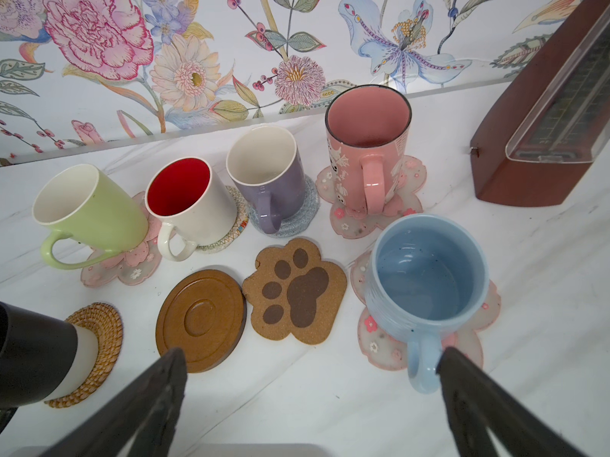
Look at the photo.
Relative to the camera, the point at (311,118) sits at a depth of 17.4in.
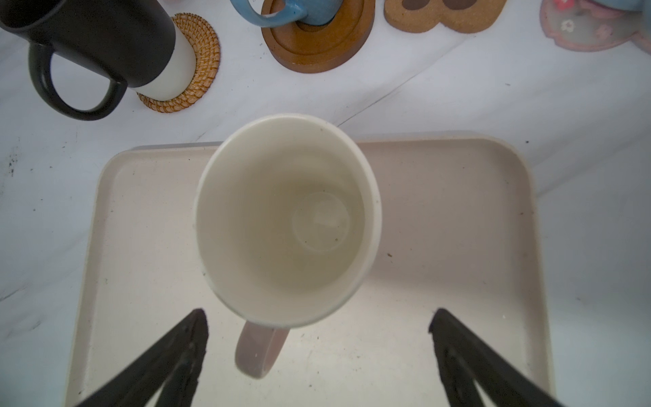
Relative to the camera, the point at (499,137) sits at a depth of 6.9in.
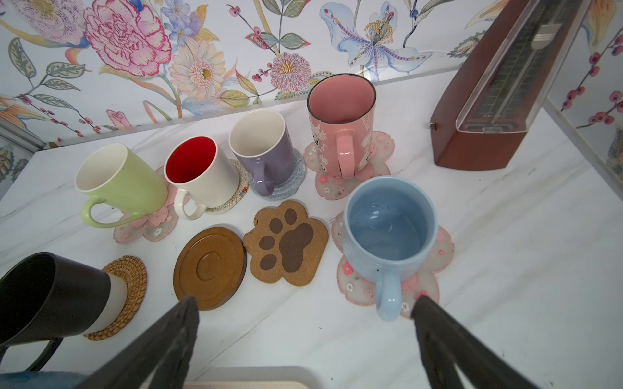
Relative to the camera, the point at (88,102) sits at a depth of 20.3in.
